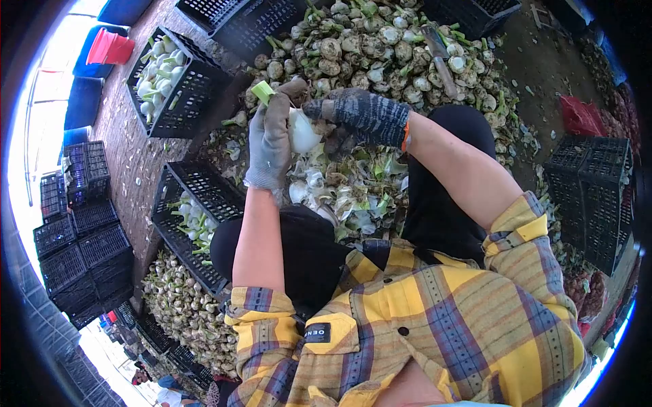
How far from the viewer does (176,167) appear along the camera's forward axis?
0.619 meters

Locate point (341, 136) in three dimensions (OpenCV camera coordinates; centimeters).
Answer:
(2.0, -9.2, 28.4)

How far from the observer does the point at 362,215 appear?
63.1cm

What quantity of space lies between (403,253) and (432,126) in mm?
229

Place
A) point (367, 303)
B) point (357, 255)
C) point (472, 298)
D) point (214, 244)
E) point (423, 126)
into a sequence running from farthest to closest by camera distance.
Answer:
1. point (357, 255)
2. point (214, 244)
3. point (367, 303)
4. point (423, 126)
5. point (472, 298)

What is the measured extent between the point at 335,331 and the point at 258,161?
8.71 inches

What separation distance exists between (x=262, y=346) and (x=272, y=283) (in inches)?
3.87

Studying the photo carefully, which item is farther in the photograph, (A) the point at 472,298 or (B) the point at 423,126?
(B) the point at 423,126

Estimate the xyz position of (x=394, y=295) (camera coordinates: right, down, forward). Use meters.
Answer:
(0.086, 0.121, 0.239)

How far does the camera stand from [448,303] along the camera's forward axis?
0.603ft

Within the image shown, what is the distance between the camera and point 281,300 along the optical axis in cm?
26.6

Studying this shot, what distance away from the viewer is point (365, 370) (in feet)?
0.531

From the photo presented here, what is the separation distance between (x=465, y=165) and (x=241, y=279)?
0.326 m

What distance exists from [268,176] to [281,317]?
187 millimetres

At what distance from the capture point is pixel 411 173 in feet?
1.122

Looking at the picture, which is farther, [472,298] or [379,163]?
[379,163]

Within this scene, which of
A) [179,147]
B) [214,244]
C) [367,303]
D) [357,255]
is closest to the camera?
[367,303]

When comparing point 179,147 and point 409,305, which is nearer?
point 409,305

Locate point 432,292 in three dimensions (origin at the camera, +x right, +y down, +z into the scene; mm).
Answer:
(124, 107, 208)

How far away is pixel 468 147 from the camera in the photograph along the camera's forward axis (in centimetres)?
20.4

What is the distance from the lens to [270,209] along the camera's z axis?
272 millimetres

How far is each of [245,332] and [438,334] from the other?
0.757 ft

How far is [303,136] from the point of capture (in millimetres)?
247
